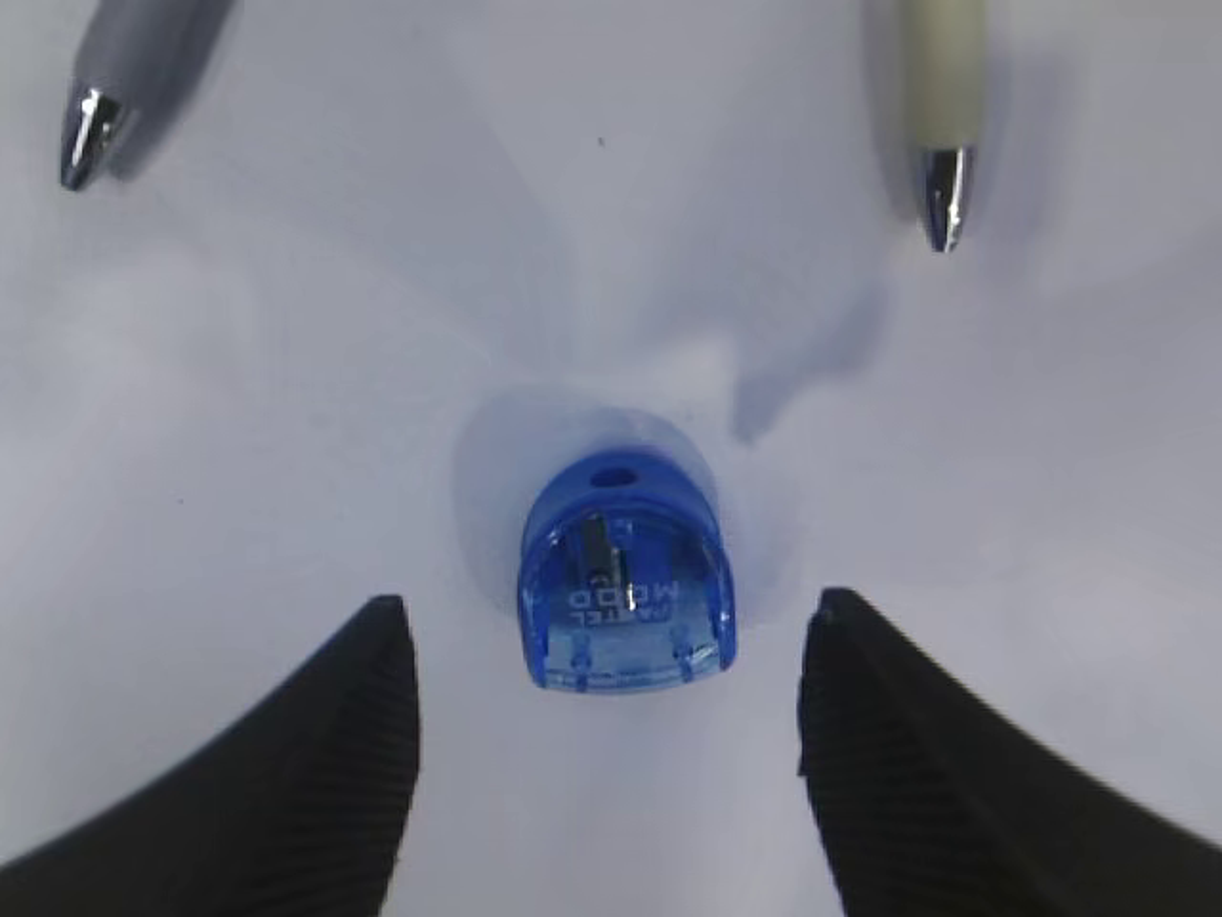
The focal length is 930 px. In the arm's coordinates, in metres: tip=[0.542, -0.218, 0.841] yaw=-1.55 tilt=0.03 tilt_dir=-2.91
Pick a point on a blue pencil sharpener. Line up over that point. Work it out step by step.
Blue pencil sharpener: pixel (623, 572)
Going straight down, the gripper lands at: (600, 500)
Offset right in the image ≈ 0.004 m
Offset up in the image ≈ -0.012 m
Image right, in the arm's axes = (cos(yaw), sin(yaw)) = (cos(-1.55), sin(-1.55)) = (0.021, -1.000)
Image up, in the arm's axes = (-sin(yaw), cos(yaw)) = (1.000, 0.021)
Move = offset right · image right + offset up · image up = 0.004 · (0.021, -1.000) + (-0.012) · (1.000, 0.021) = (-0.012, -0.004) m
Goal = tip + move = (0.542, -0.218) + (-0.012, -0.004) = (0.530, -0.222) m
Distance to move = √((-0.012)² + (-0.004)²) = 0.013 m
Already lined up (within 0.02 m)? 0.013 < 0.02, so yes
